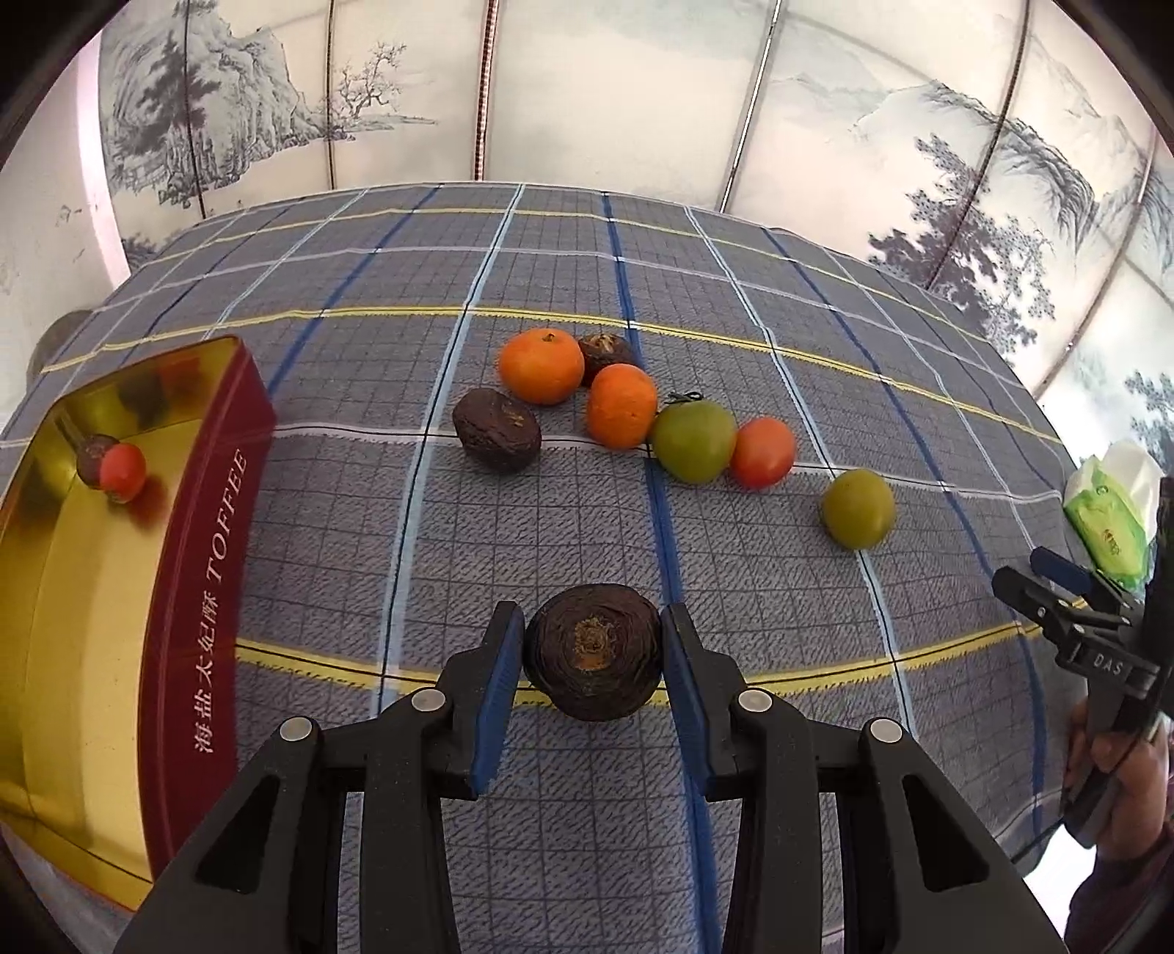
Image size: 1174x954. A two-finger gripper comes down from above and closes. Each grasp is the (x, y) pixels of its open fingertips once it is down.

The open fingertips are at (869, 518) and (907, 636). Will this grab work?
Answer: No

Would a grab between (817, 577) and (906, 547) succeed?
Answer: No

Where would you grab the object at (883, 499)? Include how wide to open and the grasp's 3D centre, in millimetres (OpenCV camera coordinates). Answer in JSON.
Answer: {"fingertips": [[808, 480], [886, 565]], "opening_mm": 58, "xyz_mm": [125, 12, 192]}

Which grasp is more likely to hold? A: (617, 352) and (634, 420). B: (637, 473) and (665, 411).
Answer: B

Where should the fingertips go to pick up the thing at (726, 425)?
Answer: [[748, 418], [752, 527]]

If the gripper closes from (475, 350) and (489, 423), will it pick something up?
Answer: No

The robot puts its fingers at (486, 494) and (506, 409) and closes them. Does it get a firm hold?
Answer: Yes

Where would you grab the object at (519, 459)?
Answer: [[426, 432], [571, 473]]

